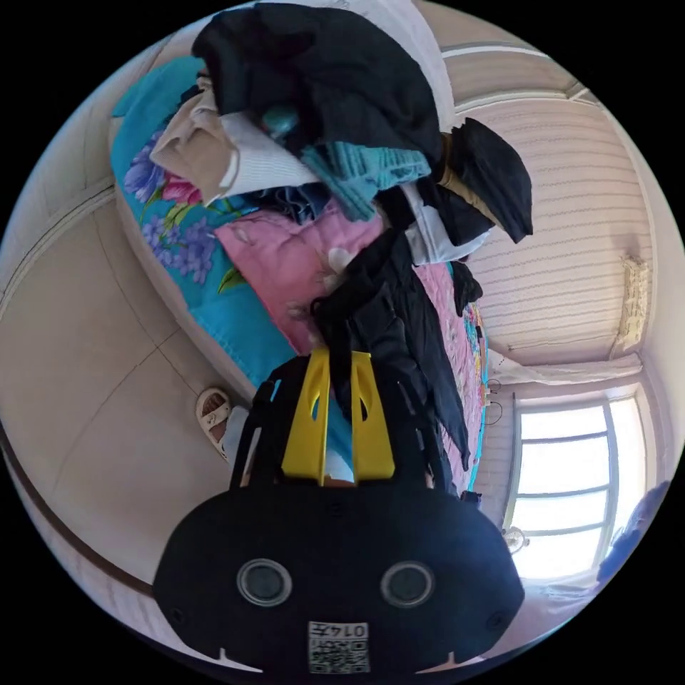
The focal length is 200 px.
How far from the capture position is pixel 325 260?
210 mm

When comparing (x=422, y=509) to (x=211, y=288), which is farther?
(x=211, y=288)

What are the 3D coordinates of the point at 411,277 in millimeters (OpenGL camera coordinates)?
(123, 131, -344)

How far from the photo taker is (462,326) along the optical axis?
767mm

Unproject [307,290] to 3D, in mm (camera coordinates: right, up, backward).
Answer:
(-37, 60, -198)

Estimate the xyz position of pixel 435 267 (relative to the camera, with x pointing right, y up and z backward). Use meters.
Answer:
(0.290, 0.260, -0.569)

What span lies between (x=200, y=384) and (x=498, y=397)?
8.194 ft

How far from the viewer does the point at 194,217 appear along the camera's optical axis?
0.451ft

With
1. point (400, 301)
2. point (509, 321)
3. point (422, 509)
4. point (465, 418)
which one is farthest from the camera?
point (509, 321)

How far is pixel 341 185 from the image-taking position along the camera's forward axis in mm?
135

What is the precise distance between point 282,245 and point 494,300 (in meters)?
2.102

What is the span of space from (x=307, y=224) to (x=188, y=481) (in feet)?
2.438

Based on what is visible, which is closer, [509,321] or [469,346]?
[469,346]

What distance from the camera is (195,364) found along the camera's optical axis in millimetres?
512

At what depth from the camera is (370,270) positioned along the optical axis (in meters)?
0.251

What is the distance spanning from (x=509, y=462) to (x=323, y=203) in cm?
221.1

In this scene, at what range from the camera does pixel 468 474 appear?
840 millimetres

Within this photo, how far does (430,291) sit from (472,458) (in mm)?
998

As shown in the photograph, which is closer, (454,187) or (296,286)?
(296,286)

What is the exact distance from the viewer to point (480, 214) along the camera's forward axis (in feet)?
0.932

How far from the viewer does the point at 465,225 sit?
28.9 cm

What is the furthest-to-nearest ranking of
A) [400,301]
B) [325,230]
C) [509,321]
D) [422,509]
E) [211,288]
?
[509,321] → [400,301] → [325,230] → [211,288] → [422,509]

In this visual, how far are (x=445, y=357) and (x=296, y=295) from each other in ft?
1.409
